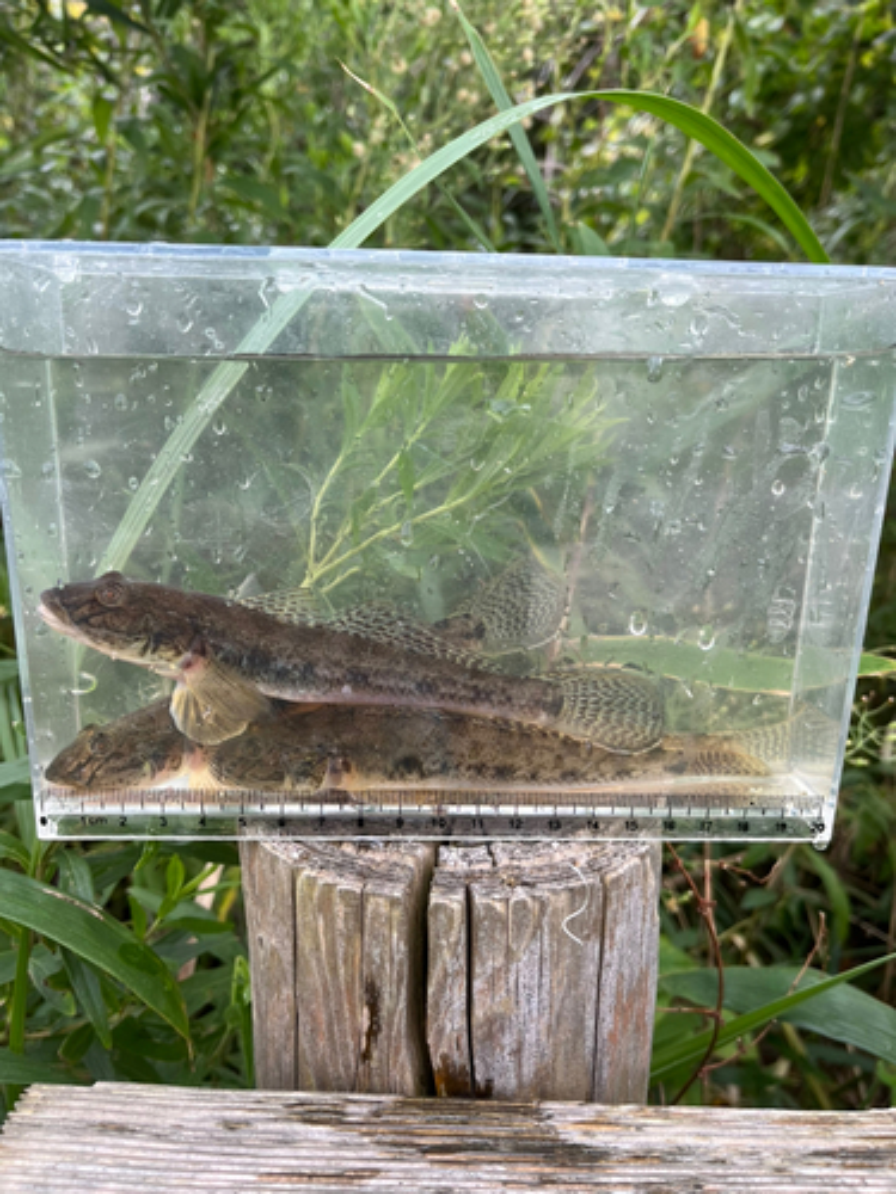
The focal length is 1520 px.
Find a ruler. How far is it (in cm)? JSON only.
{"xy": [433, 815], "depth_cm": 40.3}
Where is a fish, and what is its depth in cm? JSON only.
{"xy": [383, 758], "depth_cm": 39.3}
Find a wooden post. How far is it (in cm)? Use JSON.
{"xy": [452, 965], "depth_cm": 37.8}
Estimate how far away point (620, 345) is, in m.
0.369
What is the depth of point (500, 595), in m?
0.385
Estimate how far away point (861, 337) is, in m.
0.371
